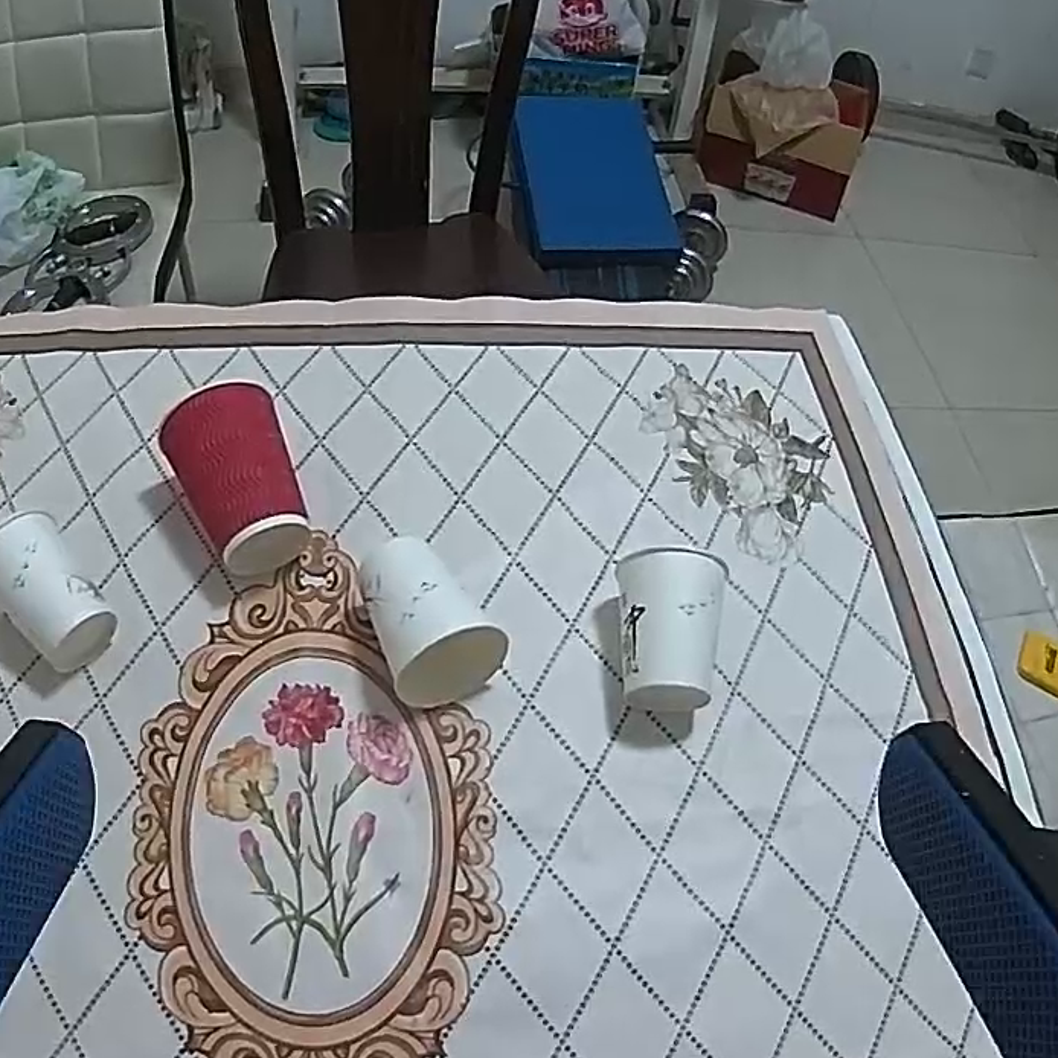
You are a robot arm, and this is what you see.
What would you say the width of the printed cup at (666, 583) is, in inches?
roughly 2.4 in
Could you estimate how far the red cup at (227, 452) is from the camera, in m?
roughly 0.594 m
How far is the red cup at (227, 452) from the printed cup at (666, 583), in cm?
roughly 29.1 cm
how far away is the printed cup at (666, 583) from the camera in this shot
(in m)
roughly 0.564 m
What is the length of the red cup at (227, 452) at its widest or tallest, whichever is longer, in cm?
roughly 13.0 cm
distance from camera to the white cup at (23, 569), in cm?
roughly 53.4 cm
